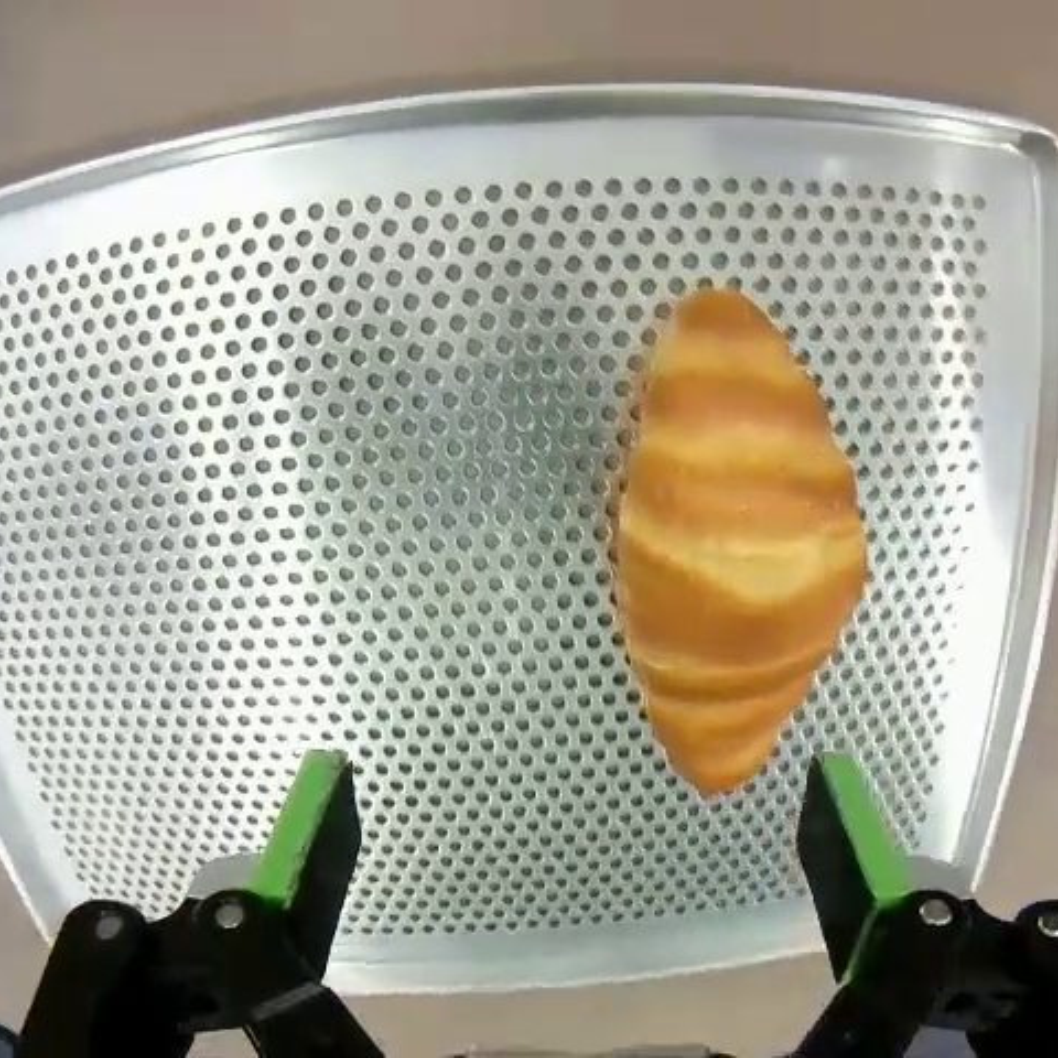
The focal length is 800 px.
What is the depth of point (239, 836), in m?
0.261
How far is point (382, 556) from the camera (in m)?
0.231
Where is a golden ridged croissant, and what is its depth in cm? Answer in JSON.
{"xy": [741, 541], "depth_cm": 18.8}
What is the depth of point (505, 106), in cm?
19.0
